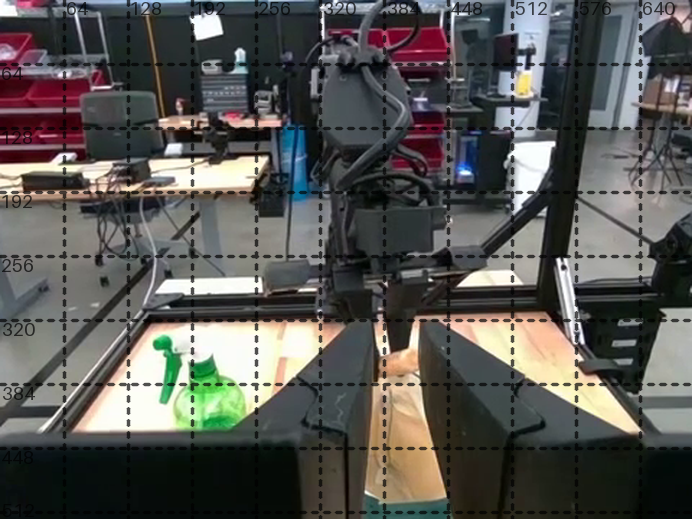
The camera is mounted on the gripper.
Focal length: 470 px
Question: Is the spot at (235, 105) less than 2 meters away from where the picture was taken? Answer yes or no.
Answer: no

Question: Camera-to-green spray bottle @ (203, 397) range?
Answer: approx. 0.54 meters

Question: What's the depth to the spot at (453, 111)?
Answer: approx. 3.84 meters

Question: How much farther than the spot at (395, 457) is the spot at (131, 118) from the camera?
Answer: approx. 2.53 meters

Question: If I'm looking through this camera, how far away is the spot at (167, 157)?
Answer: approx. 2.94 meters

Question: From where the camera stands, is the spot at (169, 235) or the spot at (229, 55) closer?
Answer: the spot at (169, 235)

